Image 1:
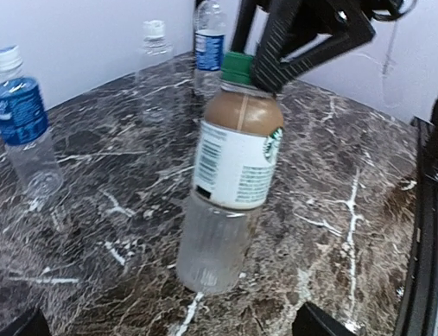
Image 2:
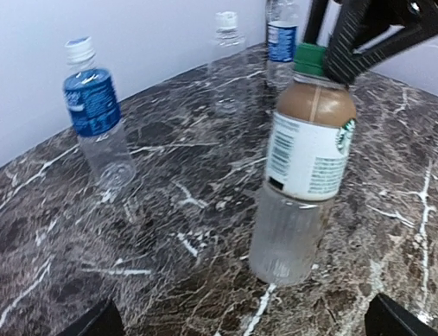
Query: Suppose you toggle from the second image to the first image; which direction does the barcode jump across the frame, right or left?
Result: left
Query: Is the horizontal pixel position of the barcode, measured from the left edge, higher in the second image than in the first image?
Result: yes
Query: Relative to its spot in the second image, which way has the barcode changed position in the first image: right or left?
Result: left
